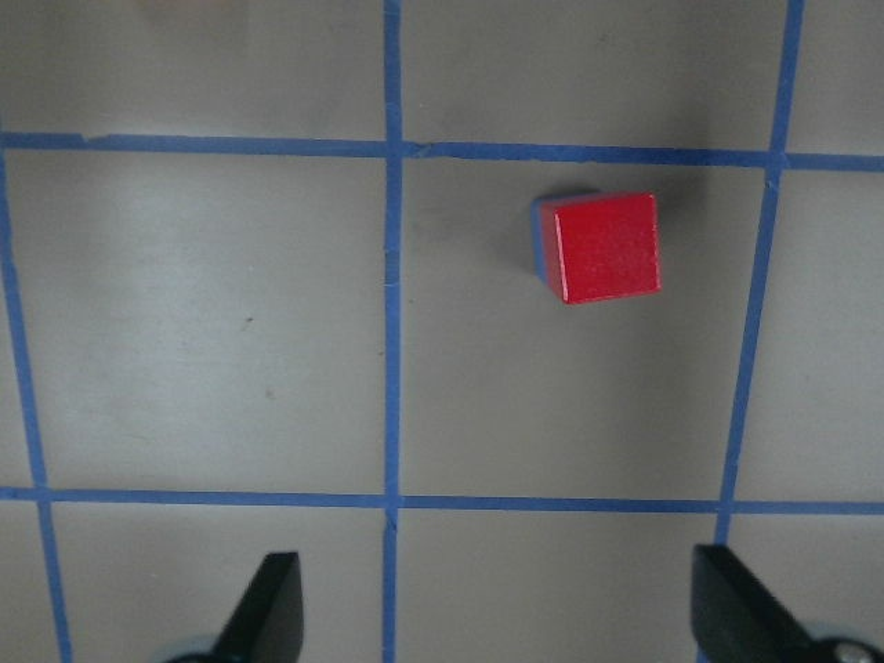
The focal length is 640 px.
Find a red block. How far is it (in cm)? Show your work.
Position in the image: (602, 246)
Endpoints: (592, 195), (601, 298)
Size in the image = sqrt((601 - 592)**2 + (298 - 195)**2) = 103 px
Actual size ~ 5.2 cm
Distance from the camera = focal length * actual size / size in the image = 640 * 5.2 / 103 = 32.3 cm
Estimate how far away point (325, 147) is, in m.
0.395
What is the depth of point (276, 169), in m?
0.398
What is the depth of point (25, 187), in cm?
39.8
